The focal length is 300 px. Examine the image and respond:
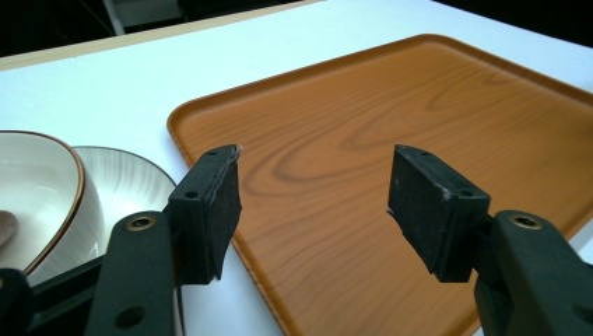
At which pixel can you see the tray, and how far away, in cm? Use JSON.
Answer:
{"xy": [392, 126], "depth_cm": 28.1}

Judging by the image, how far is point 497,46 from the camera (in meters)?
0.426

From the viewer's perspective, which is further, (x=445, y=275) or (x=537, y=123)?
(x=537, y=123)

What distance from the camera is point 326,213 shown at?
0.208 meters

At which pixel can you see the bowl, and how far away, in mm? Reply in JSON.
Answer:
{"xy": [34, 189], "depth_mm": 163}

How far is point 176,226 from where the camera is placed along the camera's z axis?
0.250ft

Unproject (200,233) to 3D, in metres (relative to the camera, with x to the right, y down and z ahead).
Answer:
(-0.024, 0.016, 0.076)

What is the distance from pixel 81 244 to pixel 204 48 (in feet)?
1.082

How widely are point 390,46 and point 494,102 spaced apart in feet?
0.468

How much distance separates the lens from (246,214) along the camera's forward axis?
0.671 ft

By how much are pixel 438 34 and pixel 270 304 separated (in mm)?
417

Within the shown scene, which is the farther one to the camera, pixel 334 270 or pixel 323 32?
pixel 323 32

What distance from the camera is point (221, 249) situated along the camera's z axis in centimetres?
8.5

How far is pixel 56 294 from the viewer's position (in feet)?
0.205

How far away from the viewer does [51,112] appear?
11.16 inches

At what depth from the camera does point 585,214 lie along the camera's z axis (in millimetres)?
206

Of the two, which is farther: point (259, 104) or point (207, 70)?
point (207, 70)

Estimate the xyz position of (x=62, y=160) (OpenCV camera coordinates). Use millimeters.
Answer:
(-114, -4, 147)

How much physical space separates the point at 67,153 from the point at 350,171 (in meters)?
0.178
